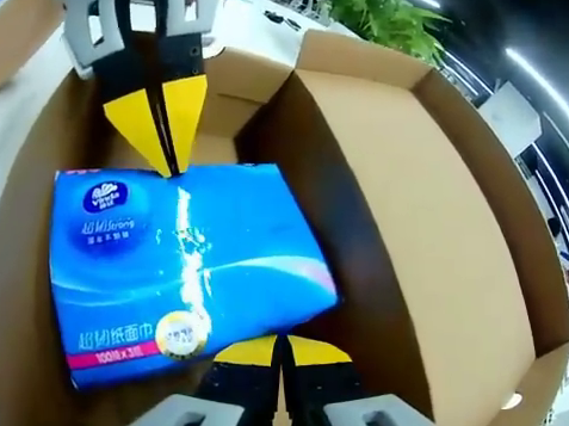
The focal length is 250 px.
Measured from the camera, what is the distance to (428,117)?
7.99 inches

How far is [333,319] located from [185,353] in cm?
8.3

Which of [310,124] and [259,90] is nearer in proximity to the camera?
[310,124]

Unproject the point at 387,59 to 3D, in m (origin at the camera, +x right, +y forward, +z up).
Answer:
(0.096, 0.187, 0.143)

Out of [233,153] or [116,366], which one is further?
[233,153]

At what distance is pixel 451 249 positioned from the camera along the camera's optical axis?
0.397 ft

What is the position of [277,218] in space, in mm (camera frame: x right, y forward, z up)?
(-4, 130, -3)

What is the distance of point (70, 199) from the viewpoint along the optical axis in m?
0.079

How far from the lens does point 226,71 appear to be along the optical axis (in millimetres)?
166

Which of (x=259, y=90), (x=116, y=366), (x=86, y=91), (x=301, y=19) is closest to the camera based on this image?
(x=116, y=366)

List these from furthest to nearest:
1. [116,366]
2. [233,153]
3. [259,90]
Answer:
[233,153] > [259,90] > [116,366]

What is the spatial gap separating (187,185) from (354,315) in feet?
0.348

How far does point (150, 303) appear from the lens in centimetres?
7.9

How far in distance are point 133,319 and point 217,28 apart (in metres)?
0.571

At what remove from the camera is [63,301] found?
0.061 metres

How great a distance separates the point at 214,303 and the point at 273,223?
0.169 ft

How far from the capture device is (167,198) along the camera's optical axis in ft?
0.346

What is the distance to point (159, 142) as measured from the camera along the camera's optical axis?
0.102 m

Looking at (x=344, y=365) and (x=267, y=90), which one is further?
(x=267, y=90)

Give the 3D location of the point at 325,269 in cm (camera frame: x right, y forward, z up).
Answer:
(2.1, 12.8, -2.9)

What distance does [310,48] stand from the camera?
0.172m

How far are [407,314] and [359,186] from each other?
6.8 centimetres

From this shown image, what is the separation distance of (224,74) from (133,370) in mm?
194
